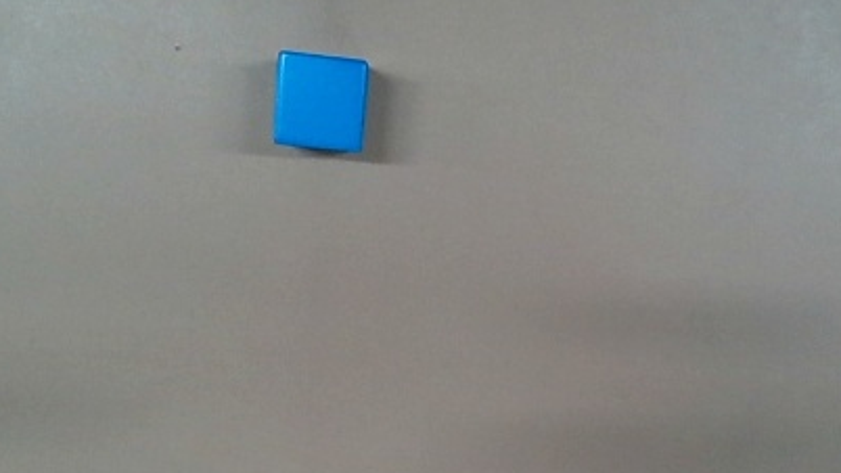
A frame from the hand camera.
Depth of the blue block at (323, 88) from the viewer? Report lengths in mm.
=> 443mm
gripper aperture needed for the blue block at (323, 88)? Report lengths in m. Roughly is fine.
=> 0.05m
